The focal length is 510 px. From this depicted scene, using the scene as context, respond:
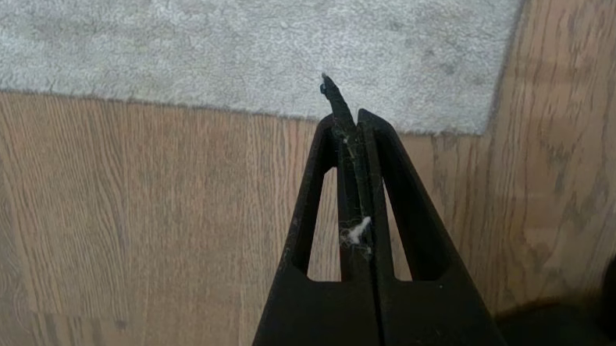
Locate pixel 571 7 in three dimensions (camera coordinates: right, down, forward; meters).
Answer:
(0.234, -0.147, 0.442)

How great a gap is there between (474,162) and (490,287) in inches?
6.29

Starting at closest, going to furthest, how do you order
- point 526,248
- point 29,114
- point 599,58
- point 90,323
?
point 599,58 < point 29,114 < point 526,248 < point 90,323

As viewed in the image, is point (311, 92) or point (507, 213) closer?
point (311, 92)

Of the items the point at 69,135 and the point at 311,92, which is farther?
the point at 69,135

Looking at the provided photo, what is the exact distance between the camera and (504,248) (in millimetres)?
556

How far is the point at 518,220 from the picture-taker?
21.28 inches

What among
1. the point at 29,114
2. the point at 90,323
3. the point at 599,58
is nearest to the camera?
the point at 599,58

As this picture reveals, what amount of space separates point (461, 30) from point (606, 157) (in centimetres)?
20.9

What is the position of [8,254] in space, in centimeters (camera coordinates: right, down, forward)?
(-34.3, 9.4, 58.7)

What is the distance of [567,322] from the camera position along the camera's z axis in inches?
21.45

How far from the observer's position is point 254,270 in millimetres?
579

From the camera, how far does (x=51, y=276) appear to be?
0.60 m

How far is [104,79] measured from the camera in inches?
18.73

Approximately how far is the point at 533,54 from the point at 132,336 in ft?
1.81

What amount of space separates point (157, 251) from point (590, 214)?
1.542 feet

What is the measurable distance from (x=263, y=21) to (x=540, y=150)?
0.30 meters

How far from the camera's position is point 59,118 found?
505 millimetres

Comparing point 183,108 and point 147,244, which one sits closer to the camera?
point 183,108

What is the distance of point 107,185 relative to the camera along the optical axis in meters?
0.54

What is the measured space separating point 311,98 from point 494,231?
0.25 meters

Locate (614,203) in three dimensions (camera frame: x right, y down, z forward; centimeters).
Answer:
(32.0, 3.2, 52.7)

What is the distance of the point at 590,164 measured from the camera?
509 millimetres
